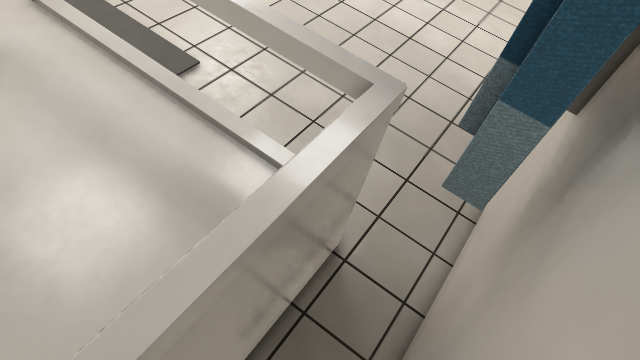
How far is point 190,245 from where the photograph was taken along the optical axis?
831 millimetres

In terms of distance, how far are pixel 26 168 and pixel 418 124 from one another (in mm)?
1142

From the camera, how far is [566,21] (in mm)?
431

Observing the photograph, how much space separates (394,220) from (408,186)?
0.469 feet

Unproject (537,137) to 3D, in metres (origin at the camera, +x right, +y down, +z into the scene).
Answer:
(0.269, -0.053, 0.522)

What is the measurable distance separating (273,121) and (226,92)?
0.197m

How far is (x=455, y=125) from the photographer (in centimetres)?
151.3

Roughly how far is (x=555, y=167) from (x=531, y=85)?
0.973ft

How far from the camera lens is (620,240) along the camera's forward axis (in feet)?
1.099

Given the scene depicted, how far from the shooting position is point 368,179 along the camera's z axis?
1.284m

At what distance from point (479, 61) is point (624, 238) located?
64.26 inches

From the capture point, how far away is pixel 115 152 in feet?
3.071

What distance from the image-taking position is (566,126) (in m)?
0.870

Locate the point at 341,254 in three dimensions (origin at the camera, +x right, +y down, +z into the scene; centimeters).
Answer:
(5.6, 19.5, 110.7)

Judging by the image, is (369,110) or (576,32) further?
(369,110)

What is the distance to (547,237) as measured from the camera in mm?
518

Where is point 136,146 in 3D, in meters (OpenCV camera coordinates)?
(-0.415, -0.076, 0.956)

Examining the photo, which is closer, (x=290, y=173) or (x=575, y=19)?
(x=575, y=19)

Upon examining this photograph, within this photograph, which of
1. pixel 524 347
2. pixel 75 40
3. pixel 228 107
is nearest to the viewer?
pixel 524 347

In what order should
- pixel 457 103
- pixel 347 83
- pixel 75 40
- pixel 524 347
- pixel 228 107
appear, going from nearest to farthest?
1. pixel 524 347
2. pixel 347 83
3. pixel 75 40
4. pixel 228 107
5. pixel 457 103

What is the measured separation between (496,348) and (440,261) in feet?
2.365

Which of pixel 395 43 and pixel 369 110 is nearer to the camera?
pixel 369 110

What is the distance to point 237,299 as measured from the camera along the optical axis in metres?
0.578
